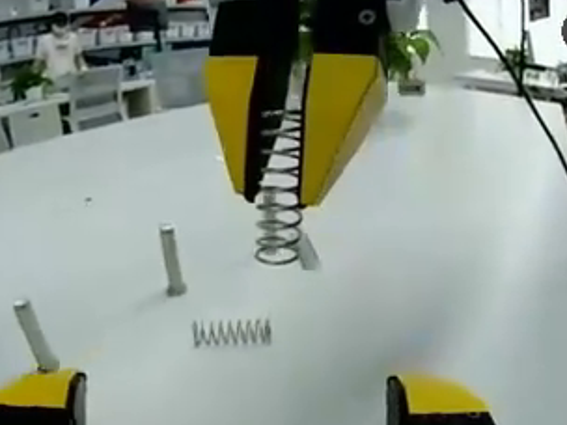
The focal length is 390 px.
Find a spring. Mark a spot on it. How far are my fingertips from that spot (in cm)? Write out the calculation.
Where the fingertips would meet: at (256, 381), depth ≈ 11.6 cm
Spring: at (206, 330), depth ≈ 26.3 cm
Ahead = object depth - fingertip depth = 26.3 - 11.6 = 14.7 cm
Right of the fingertips ≈ -3.1 cm
Down from the fingertips ≈ 3.4 cm
Distance = sqrt(ahead^2 + right^2 + down^2) = sqrt(14.7^2 + (-3.1)^2 + 3.4^2) = 15.4 cm
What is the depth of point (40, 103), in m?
2.635
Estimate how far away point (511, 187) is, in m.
0.472
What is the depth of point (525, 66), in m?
2.235
